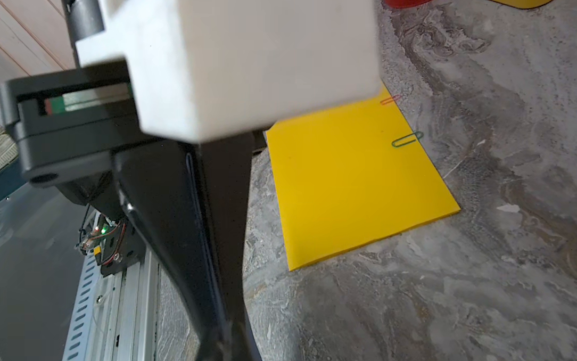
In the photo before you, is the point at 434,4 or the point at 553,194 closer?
the point at 553,194

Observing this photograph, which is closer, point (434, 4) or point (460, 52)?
point (460, 52)

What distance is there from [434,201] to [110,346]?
367mm

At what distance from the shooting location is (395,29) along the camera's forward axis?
0.481m

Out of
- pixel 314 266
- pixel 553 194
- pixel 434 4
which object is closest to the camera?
pixel 553 194

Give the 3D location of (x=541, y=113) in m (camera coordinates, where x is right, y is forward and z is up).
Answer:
(0.204, 0.334, 0.055)

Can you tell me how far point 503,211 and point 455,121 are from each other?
0.315 ft

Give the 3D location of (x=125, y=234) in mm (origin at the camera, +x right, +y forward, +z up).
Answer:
(-226, 468, -69)

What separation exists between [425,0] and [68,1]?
0.469 meters

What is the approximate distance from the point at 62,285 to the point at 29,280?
0.107 m

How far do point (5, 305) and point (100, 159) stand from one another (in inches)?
25.35

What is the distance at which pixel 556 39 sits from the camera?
36.7 cm

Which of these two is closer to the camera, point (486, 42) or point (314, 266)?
point (314, 266)

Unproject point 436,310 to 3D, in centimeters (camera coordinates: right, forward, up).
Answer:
(10.0, 28.6, -8.4)

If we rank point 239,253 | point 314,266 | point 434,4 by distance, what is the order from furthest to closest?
point 434,4 → point 314,266 → point 239,253

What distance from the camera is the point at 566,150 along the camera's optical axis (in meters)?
0.310

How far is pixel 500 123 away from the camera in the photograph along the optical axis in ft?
1.130

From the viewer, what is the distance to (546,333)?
25.7 cm

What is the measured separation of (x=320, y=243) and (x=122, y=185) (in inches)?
10.88

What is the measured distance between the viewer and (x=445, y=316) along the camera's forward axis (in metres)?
0.283

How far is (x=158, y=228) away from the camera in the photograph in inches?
3.86

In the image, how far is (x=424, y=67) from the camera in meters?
0.421

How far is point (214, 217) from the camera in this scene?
0.338ft
